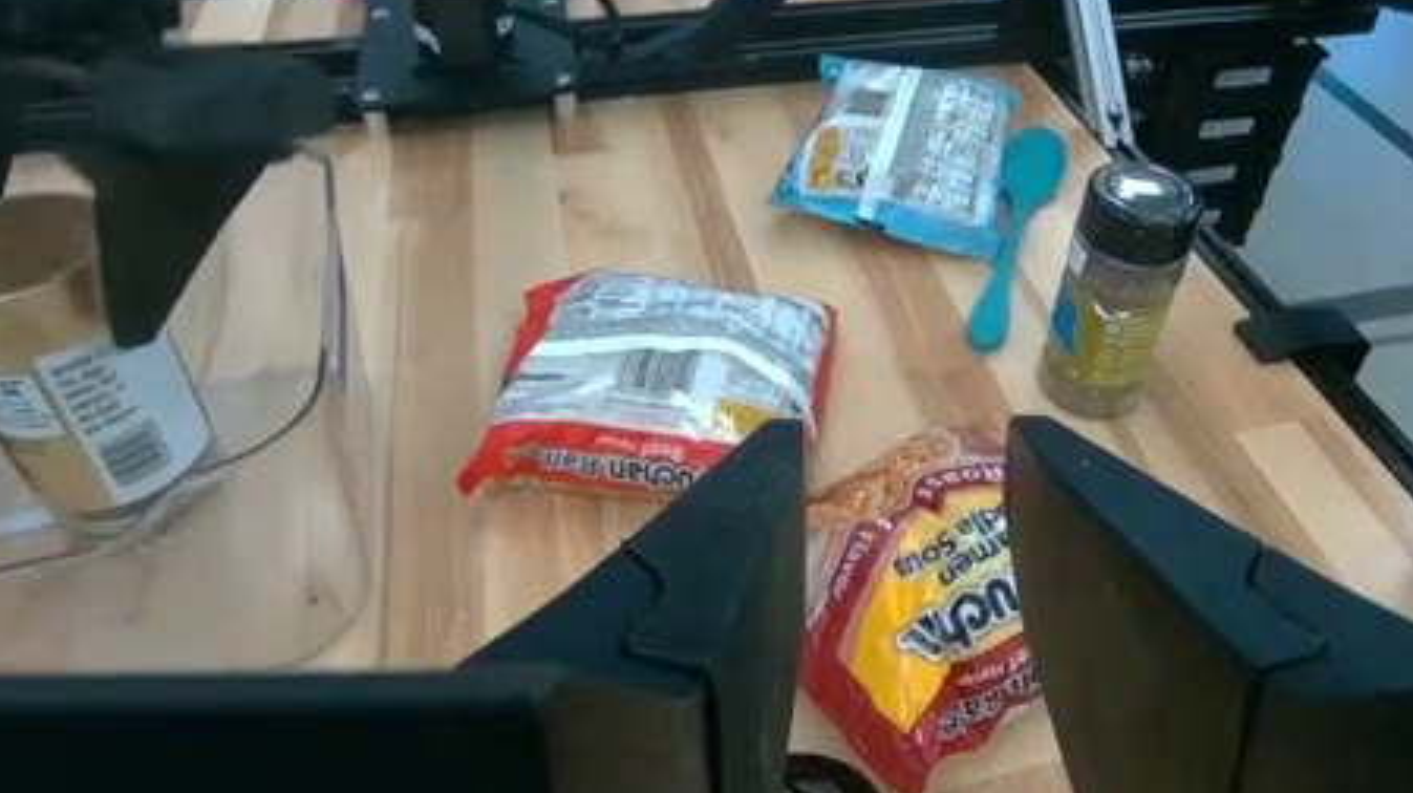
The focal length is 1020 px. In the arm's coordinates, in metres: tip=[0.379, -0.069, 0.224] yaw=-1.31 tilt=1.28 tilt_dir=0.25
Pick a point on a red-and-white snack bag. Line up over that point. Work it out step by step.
Red-and-white snack bag: at (656, 363)
Going straight down, the gripper lands: below the picture
Offset right in the picture ≈ -0.072 m
Offset up in the picture ≈ 0.217 m
Picture right, in the arm's axes = (cos(yaw), sin(yaw)) = (cos(-1.31), sin(-1.31)) = (0.258, -0.966)
Picture up, in the arm's axes = (-sin(yaw), cos(yaw)) = (0.966, 0.258)
Move = offset right × picture right + offset up × picture up = -0.072 × (0.258, -0.966) + 0.217 × (0.966, 0.258) = (0.191, 0.126) m
Goal = tip + move = (0.379, -0.069) + (0.191, 0.126) = (0.570, 0.057) m
Distance to move = √(0.191² + 0.126²) = 0.229 m
Already lined up (within 0.02 m)? 0.229 ≥ 0.02, so no
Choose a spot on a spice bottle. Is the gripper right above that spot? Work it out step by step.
Spice bottle: at (1140, 206)
Going straight down, the gripper lands: below the picture
Offset right in the picture ≈ 0.109 m
Offset up in the picture ≈ 0.246 m
Picture right, in the arm's axes = (cos(yaw), sin(yaw)) = (cos(-1.31), sin(-1.31)) = (0.258, -0.966)
Picture up, in the arm's axes = (-sin(yaw), cos(yaw)) = (0.966, 0.258)
Move = offset right × picture right + offset up × picture up = 0.109 × (0.258, -0.966) + 0.246 × (0.966, 0.258) = (0.266, -0.042) m
Goal = tip + move = (0.379, -0.069) + (0.266, -0.042) = (0.645, -0.111) m
Distance to move = √(0.266² + (-0.042)²) = 0.269 m
Lined up (within 0.02 m)? 0.269 ≥ 0.02, so no
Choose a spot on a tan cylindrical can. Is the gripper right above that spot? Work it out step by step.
Tan cylindrical can: at (89, 410)
Going straight down, the gripper lands: below the picture
Offset right in the picture ≈ -0.248 m
Offset up in the picture ≈ 0.160 m
Picture right, in the arm's axes = (cos(yaw), sin(yaw)) = (cos(-1.31), sin(-1.31)) = (0.258, -0.966)
Picture up, in the arm's axes = (-sin(yaw), cos(yaw)) = (0.966, 0.258)
Move = offset right × picture right + offset up × picture up = -0.248 × (0.258, -0.966) + 0.160 × (0.966, 0.258) = (0.091, 0.281) m
Goal = tip + move = (0.379, -0.069) + (0.091, 0.281) = (0.470, 0.212) m
Distance to move = √(0.091² + 0.281²) = 0.295 m
Lined up (within 0.02 m)? 0.295 ≥ 0.02, so no
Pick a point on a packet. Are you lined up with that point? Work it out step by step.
Packet: at (895, 168)
Going straight down, the gripper lands: below the picture
Offset right in the picture ≈ 0.027 m
Offset up in the picture ≈ 0.372 m
Picture right, in the arm's axes = (cos(yaw), sin(yaw)) = (cos(-1.31), sin(-1.31)) = (0.258, -0.966)
Picture up, in the arm's axes = (-sin(yaw), cos(yaw)) = (0.966, 0.258)
Move = offset right × picture right + offset up × picture up = 0.027 × (0.258, -0.966) + 0.372 × (0.966, 0.258) = (0.366, 0.070) m
Goal = tip + move = (0.379, -0.069) + (0.366, 0.070) = (0.745, 0.001) m
Distance to move = √(0.366² + 0.070²) = 0.373 m
Lined up (within 0.02 m)? 0.373 ≥ 0.02, so no
